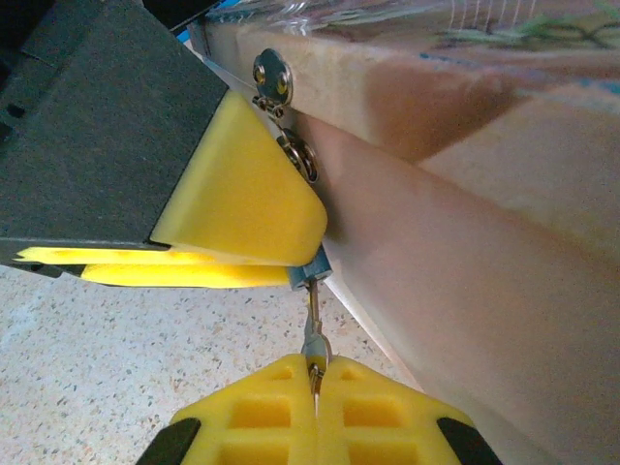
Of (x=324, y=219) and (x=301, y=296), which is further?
(x=301, y=296)

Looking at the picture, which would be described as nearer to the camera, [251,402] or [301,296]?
[251,402]

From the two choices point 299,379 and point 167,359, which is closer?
point 299,379

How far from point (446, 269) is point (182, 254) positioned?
0.06 m

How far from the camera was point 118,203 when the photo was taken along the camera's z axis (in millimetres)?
69

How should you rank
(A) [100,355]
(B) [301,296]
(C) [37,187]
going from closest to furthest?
1. (C) [37,187]
2. (B) [301,296]
3. (A) [100,355]

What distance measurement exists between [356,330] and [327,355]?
104 millimetres

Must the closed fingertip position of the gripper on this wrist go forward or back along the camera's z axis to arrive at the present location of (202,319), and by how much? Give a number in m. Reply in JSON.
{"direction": "forward", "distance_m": 0.135}

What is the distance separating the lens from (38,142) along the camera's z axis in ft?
0.22

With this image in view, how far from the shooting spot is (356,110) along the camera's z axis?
6.6 cm

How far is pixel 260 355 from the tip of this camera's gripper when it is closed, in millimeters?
114

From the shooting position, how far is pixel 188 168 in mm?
73

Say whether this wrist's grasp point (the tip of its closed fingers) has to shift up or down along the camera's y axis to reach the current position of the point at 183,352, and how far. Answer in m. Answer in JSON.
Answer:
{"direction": "down", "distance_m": 0.032}

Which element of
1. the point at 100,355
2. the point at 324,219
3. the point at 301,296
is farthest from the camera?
the point at 100,355

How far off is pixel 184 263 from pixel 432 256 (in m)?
0.06

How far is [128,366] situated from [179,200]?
19.5cm

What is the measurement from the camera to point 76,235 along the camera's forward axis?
0.07 meters

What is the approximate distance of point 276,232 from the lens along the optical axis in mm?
86

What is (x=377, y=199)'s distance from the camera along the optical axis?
3.07 inches

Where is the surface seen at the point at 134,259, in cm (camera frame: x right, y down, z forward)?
(-4.0, 0.5, 8.5)

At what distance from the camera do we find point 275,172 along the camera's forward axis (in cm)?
8.4

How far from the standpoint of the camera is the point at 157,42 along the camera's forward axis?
7.5 centimetres

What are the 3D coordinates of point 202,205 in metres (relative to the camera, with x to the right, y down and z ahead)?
(-0.021, -0.006, 0.073)

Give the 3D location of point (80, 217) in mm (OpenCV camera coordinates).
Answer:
(-41, -3, 67)

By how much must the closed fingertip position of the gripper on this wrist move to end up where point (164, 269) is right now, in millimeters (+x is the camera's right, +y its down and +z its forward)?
(-44, -25, 16)

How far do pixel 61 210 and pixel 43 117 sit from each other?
0.02m

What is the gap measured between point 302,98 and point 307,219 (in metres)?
0.03
